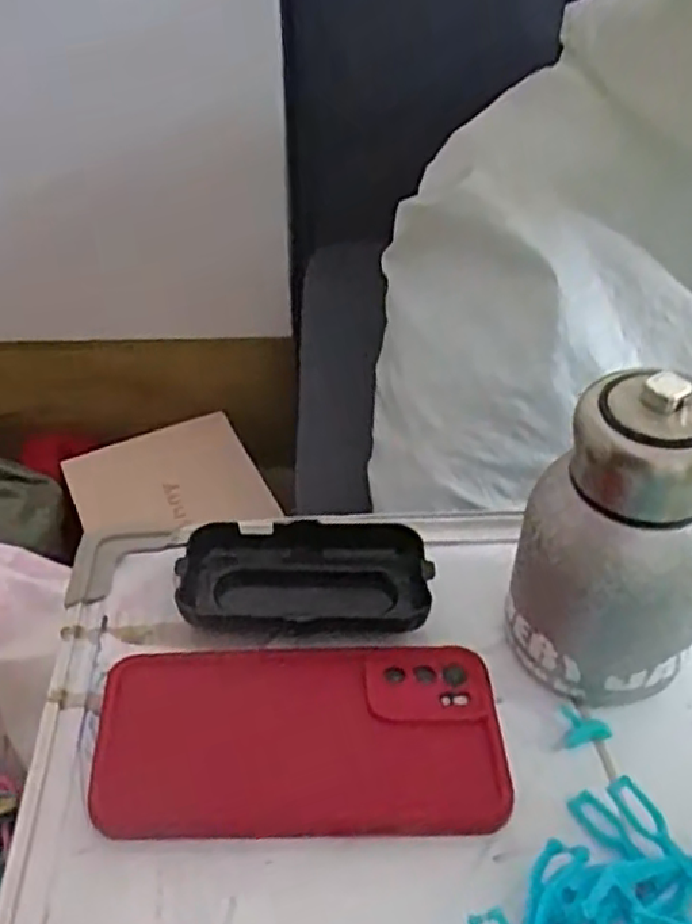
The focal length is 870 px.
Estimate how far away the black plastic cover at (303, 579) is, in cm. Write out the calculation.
Edge pixels: (174, 574), (434, 574)
True size parallel to the image plane ≈ 11.9 cm
Apparent size = 434 - 174 = 260 px
Depth = focal length · true size / apparent size = 870 · 11.9 / 260 = 39.8 cm
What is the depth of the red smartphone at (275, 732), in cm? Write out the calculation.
Edge pixels: (93, 745), (504, 740)
True size parallel to the image plane ≈ 16.5 cm
Apparent size = √((504 - 93)² + (745 - 740)²) = 411 px
Depth = focal length · true size / apparent size = 870 · 16.5 / 411 = 34.9 cm
